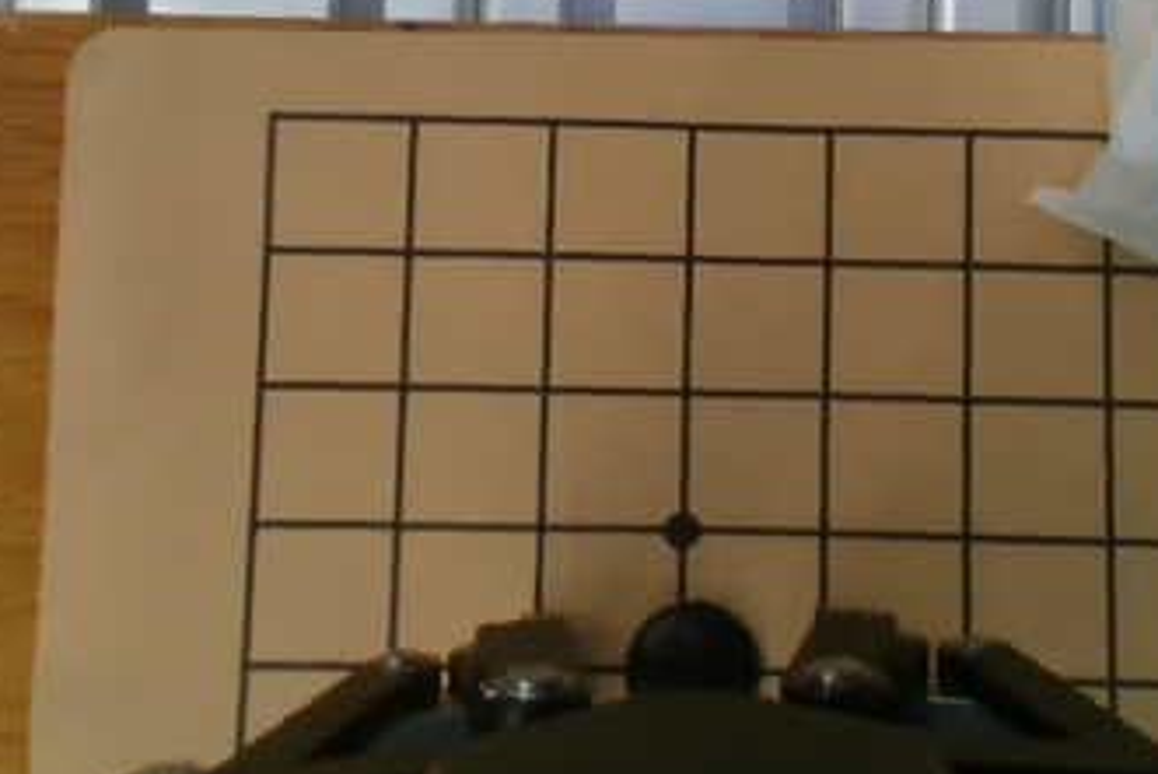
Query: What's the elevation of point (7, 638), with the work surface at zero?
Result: 0.0 inches
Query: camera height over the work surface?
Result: 10.8 inches
